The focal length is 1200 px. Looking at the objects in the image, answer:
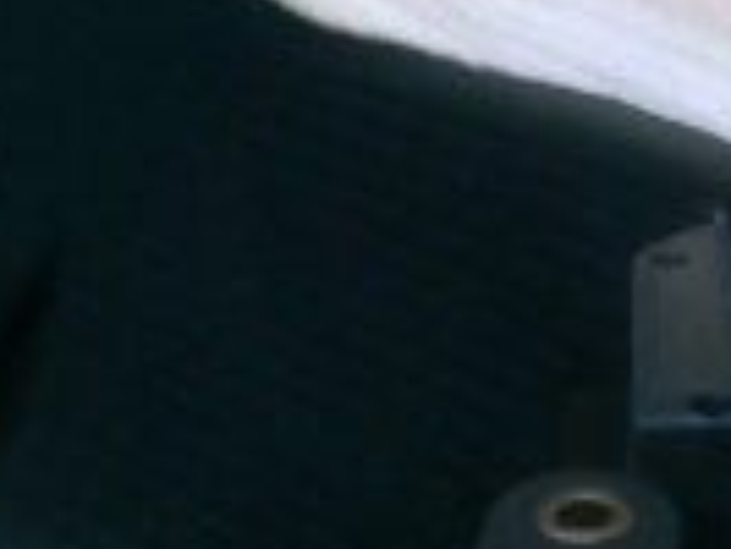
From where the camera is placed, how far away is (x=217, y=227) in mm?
200

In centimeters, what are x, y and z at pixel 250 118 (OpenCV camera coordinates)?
(-1.8, -2.6, 20.8)

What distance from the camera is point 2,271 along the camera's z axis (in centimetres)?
20.6

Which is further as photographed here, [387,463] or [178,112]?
[178,112]

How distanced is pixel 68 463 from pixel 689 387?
128 mm

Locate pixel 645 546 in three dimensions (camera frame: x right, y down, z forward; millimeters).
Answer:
(16, 16, 68)

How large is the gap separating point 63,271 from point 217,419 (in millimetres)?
41

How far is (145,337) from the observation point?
19.4cm

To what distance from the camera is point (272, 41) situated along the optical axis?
0.704 ft

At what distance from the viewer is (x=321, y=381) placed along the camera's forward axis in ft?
0.587

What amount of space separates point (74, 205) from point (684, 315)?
0.467 feet

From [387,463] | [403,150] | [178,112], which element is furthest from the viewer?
[178,112]

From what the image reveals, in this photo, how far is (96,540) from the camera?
0.181 meters

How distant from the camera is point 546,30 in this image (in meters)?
0.207

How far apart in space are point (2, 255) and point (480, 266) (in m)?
0.080

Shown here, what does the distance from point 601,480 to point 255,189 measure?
132mm

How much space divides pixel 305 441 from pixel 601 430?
0.092m

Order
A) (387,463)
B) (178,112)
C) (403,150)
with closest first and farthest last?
1. (387,463)
2. (403,150)
3. (178,112)

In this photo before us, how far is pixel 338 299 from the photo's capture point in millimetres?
184

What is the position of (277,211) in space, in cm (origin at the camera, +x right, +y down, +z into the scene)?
(-1.3, -1.0, 19.7)

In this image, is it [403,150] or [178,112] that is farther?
[178,112]

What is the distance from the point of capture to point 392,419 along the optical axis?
0.171 meters
